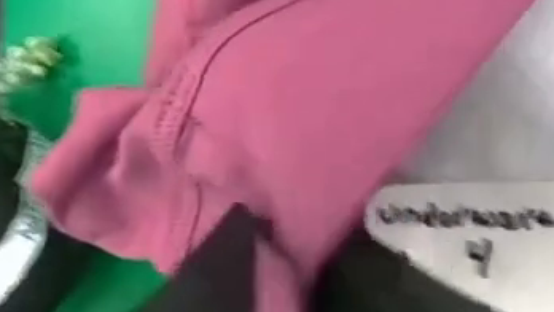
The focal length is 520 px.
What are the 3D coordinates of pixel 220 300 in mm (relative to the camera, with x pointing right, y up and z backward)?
(-7, -18, -66)

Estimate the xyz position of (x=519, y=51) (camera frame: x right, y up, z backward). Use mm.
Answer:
(66, 29, -149)

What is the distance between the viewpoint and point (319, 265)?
0.292ft

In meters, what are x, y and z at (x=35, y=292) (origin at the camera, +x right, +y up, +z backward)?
(-0.090, -0.051, -0.184)

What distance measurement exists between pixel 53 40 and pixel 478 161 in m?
0.184

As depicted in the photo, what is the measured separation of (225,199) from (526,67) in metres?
0.096

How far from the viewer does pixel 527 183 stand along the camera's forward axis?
154 millimetres

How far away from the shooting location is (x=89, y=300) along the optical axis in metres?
0.252

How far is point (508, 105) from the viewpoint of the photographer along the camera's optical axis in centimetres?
15.2

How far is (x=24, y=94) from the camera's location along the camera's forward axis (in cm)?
24.5

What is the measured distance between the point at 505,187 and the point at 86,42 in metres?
0.174

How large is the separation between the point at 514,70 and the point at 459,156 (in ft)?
0.094

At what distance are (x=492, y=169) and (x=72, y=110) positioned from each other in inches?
6.96

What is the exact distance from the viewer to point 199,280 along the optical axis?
0.070 metres

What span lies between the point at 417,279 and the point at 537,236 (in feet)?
0.316

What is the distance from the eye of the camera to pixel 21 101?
0.247 meters

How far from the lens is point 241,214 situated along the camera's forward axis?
0.099 m

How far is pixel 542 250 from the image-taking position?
15.4 cm
